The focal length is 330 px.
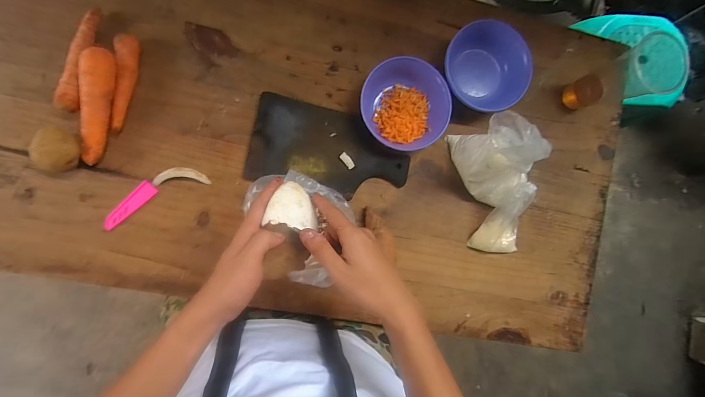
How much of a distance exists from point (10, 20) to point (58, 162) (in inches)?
9.80

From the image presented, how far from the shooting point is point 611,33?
1.077m

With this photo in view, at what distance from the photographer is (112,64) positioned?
1.623 ft

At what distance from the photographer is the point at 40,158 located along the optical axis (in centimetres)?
45.5

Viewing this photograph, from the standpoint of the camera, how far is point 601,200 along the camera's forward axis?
26.83 inches

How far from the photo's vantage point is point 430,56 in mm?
603

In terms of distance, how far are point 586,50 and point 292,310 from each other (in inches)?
30.29

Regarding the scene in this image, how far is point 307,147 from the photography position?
547 millimetres

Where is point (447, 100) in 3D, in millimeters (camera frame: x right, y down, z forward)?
(157, -163, 554)

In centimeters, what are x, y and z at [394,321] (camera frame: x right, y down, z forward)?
(4.2, 12.2, 32.9)

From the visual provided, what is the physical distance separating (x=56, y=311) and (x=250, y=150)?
1.370m

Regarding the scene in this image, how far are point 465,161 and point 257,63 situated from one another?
38.7 centimetres

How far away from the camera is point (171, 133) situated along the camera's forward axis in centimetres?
52.6

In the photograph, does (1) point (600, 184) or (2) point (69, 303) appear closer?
(1) point (600, 184)

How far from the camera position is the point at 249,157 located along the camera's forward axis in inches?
21.19

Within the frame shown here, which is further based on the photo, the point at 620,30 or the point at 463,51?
the point at 620,30

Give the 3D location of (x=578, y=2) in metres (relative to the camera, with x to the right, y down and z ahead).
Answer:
(1.016, -0.880, 1.496)

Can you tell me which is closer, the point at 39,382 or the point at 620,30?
the point at 620,30

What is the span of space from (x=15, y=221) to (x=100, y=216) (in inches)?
4.54

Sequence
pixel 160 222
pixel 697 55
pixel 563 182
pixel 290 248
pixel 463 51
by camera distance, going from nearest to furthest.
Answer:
pixel 290 248 < pixel 160 222 < pixel 463 51 < pixel 563 182 < pixel 697 55

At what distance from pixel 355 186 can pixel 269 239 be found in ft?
0.794

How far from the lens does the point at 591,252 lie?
0.667m

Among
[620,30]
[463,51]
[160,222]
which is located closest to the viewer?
[160,222]
